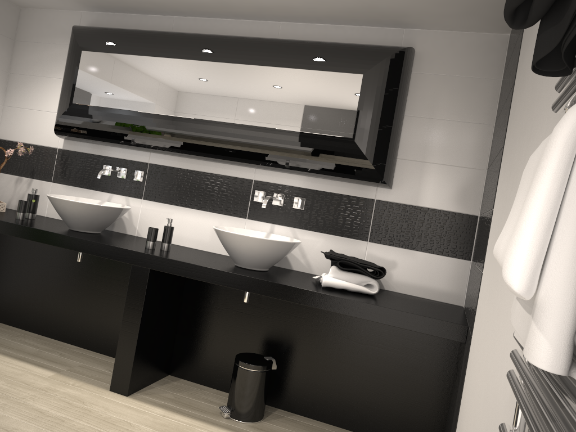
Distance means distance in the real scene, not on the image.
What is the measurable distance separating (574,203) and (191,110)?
308cm

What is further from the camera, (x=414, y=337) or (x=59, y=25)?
(x=59, y=25)

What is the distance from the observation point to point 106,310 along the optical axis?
3558 millimetres

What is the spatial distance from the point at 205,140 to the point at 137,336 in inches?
51.9

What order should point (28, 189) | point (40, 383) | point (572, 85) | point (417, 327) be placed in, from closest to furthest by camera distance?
1. point (572, 85)
2. point (417, 327)
3. point (40, 383)
4. point (28, 189)

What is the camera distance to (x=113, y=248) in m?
3.01

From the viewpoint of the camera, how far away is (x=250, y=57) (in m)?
3.27

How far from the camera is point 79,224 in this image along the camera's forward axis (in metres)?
3.35

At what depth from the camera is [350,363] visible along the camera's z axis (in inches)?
119

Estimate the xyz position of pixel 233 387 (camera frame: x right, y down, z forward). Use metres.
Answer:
(-0.32, 1.09, 2.89)

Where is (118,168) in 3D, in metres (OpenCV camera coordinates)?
(-1.27, -0.23, 3.74)

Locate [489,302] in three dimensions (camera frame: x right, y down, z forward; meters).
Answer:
(0.70, 0.36, 1.73)

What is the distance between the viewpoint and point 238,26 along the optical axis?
359cm

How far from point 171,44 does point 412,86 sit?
5.48ft

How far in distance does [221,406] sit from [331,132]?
5.76ft

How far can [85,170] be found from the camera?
391cm

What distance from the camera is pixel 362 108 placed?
3.02 meters

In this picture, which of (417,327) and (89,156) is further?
(89,156)

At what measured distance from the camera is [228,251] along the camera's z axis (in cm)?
301

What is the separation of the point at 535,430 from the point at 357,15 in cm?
294

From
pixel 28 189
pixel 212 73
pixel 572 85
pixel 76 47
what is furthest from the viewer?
pixel 28 189

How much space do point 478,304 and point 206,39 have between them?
2.43m

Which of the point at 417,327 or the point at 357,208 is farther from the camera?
the point at 357,208
